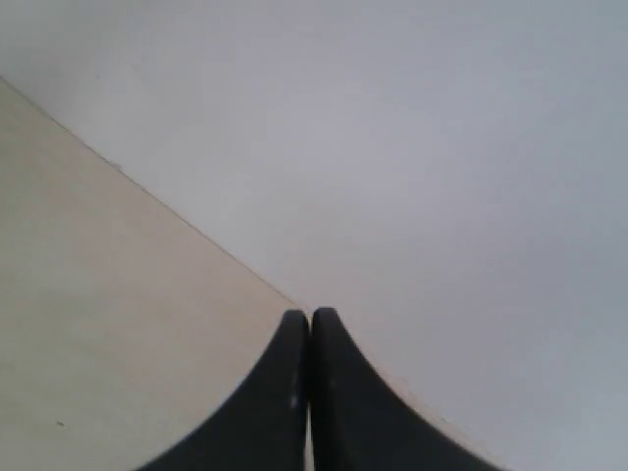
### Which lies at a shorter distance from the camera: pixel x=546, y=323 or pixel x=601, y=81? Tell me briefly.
Out of pixel x=546, y=323 and pixel x=601, y=81, closest to the camera is pixel x=601, y=81.

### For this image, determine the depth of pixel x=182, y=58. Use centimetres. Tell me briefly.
The camera is separated from pixel x=182, y=58 by 58.5 centimetres.

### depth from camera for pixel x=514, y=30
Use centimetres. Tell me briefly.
Along the camera's viewing axis, pixel x=514, y=30 is 47.2 centimetres out.

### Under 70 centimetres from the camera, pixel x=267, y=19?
yes

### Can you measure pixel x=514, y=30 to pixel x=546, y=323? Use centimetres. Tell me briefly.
The 3D distance between pixel x=514, y=30 and pixel x=546, y=323 comes to 41.7 centimetres.

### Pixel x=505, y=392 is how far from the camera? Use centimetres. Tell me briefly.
The depth of pixel x=505, y=392 is 79.7 centimetres.

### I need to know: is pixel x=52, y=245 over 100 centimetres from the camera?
no

